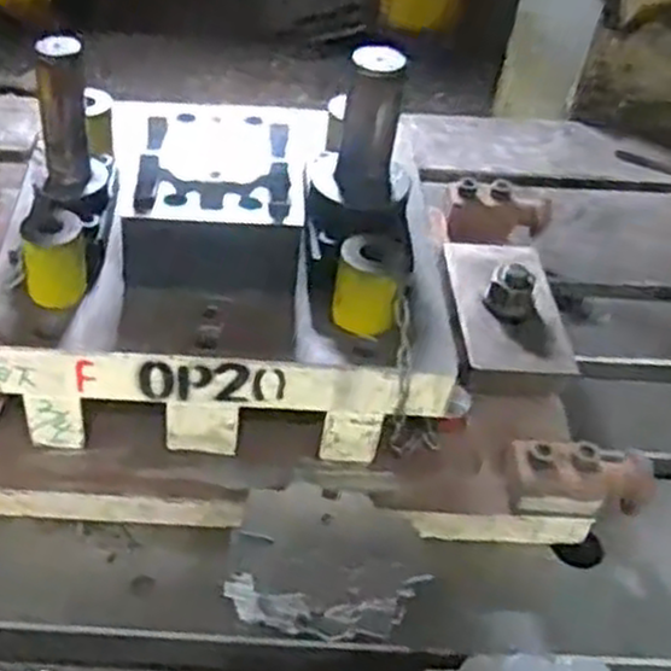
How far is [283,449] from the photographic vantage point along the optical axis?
0.67m

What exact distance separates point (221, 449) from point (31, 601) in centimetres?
16.6

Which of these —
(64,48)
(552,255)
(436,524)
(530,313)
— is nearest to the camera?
(64,48)

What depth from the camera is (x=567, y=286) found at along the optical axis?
92.7cm

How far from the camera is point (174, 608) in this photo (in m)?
0.59

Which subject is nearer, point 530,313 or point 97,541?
point 97,541

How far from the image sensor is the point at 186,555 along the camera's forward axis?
2.042 ft

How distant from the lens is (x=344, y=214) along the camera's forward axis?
661mm

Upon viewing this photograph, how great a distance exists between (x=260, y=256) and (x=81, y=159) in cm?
20.0

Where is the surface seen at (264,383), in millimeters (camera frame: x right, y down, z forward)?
(-48, 32, 610)

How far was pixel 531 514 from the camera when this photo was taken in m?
0.65

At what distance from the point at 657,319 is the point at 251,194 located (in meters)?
0.47

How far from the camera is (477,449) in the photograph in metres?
0.70

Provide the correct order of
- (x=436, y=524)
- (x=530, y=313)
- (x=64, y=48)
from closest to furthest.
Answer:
1. (x=64, y=48)
2. (x=436, y=524)
3. (x=530, y=313)

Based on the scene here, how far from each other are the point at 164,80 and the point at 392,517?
4.798 feet

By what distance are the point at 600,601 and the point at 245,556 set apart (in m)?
0.25

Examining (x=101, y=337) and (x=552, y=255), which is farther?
(x=552, y=255)

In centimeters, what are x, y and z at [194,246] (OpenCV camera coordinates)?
(-12.3, -7.7, 78.6)

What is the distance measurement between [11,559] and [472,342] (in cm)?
38.8

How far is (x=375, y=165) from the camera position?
2.144ft

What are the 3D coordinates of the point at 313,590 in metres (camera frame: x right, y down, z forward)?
(-0.015, 0.162, 0.577)

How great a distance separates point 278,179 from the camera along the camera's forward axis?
2.141 feet

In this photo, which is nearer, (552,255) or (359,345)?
(359,345)
